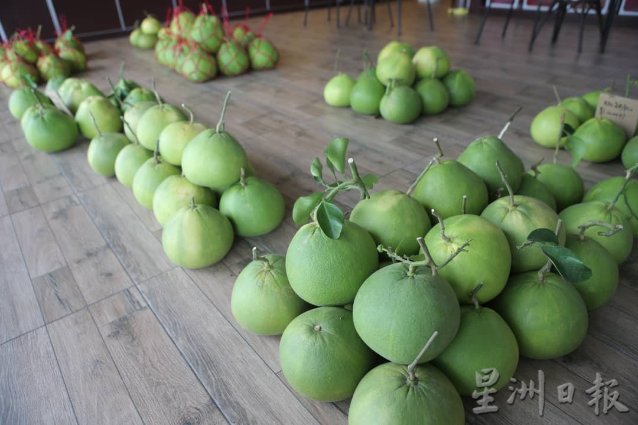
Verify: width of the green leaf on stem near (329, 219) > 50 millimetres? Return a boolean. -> False
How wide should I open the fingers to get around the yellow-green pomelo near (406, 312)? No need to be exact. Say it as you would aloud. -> One hundred fifty-four millimetres
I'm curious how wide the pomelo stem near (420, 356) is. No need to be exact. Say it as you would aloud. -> Six millimetres
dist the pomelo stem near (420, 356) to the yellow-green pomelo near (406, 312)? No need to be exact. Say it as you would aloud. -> Sixty-five millimetres
